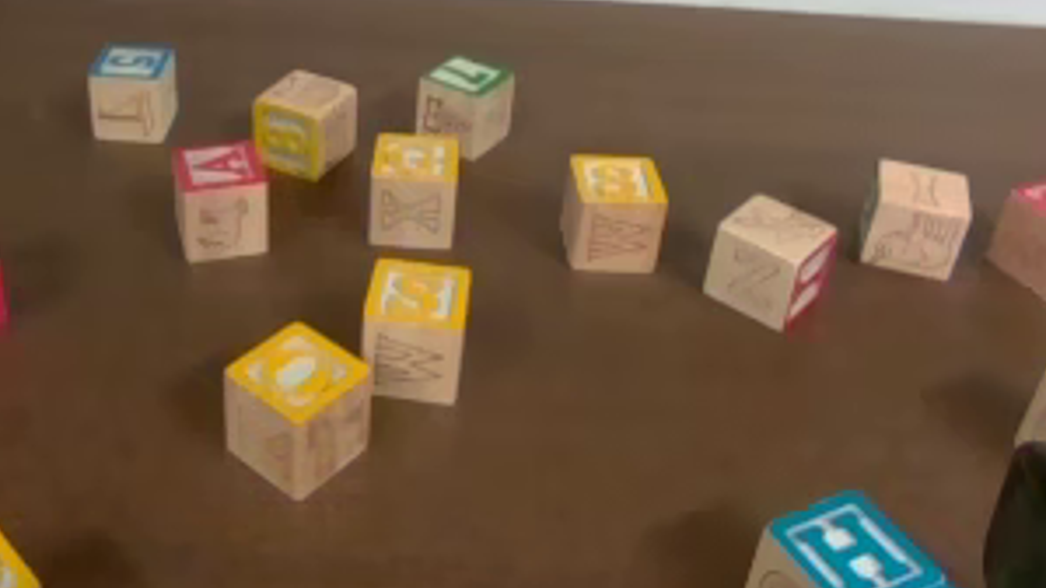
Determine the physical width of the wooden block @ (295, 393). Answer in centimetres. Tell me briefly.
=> Roughly 4.3 cm.
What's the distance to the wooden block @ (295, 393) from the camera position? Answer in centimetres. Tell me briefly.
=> 30.9 cm, roughly.
